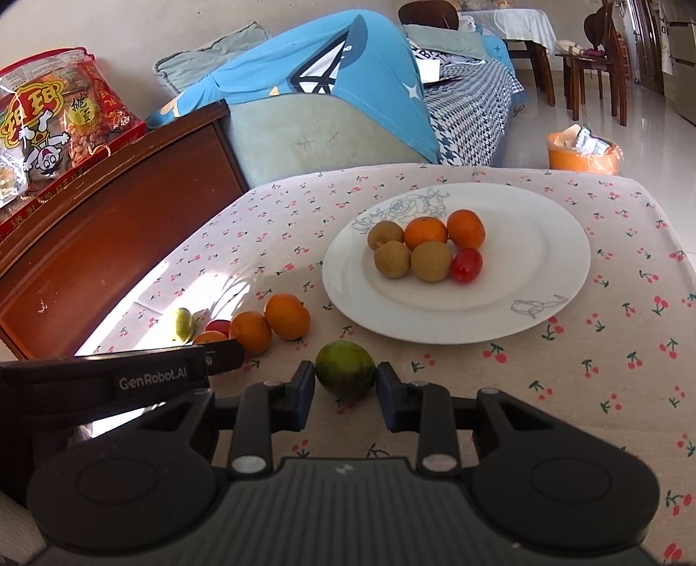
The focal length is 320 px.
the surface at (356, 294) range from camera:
0.222 m.
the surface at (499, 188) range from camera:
0.276 m.
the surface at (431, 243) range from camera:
0.214 m.
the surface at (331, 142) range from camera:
0.416 m.
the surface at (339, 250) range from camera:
0.271 m.
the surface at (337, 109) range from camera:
0.373 m.
